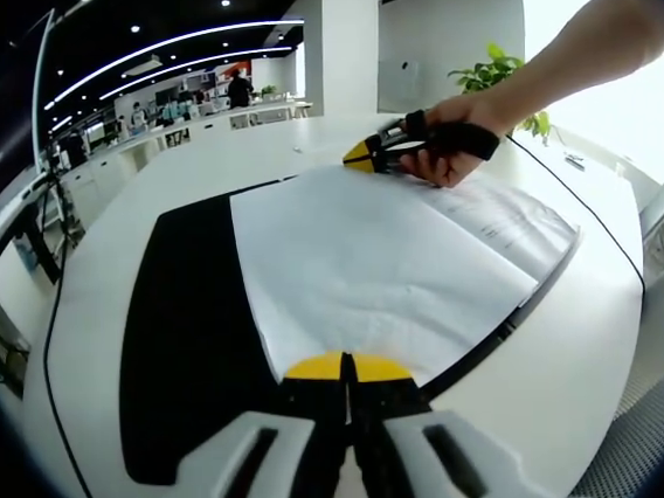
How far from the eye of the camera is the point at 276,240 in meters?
0.21

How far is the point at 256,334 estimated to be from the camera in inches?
5.44

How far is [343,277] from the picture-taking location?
17.1 centimetres

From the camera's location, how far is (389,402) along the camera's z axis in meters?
0.07

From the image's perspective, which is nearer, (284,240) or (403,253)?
(403,253)

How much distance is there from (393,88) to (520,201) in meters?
3.53

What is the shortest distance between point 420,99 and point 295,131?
9.222 feet

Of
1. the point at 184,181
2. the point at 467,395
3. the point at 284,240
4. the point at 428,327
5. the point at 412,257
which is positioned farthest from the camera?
the point at 184,181

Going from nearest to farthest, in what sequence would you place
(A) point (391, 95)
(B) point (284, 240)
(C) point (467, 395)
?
(C) point (467, 395) < (B) point (284, 240) < (A) point (391, 95)

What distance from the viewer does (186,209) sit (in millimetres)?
287

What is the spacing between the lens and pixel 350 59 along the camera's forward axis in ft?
7.29

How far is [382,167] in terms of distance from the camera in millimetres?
307

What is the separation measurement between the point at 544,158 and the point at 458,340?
817 mm

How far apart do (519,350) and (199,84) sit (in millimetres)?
5376

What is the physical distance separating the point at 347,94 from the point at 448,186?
283.1cm

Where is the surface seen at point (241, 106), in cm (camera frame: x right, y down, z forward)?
(-164.8, -249.3, 364.0)

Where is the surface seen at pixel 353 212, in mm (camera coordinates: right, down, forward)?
(21, -36, 240)

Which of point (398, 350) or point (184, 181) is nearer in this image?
point (398, 350)

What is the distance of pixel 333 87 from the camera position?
2372 millimetres

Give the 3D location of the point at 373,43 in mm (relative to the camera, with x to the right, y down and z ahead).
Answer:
(458, -2478, 2182)

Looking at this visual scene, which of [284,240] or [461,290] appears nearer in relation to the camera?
[461,290]

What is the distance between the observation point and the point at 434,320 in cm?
13.4

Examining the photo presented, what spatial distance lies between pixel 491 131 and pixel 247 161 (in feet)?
1.36
